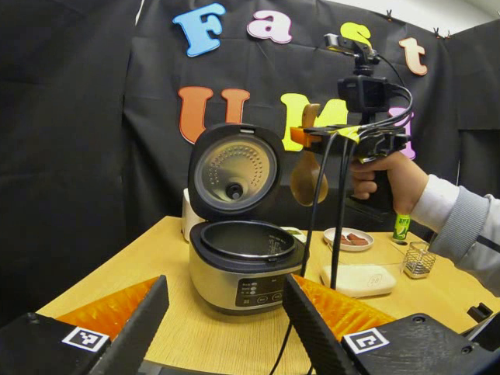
**Question:** In the OpenGL convention, where the camera looks down the negative z axis, which object has the more negative z value, the rice cooker or the raised lid?
**Answer:** the raised lid

**Question:** Moving your eyes downward from the top of the picture, which do you hit first: the rice cooker or the raised lid?
**Answer:** the raised lid

**Question:** If this scene were split into depth-ordered layers for compositing, would the layer for the rice cooker sit above the layer for the raised lid?
**Answer:** yes

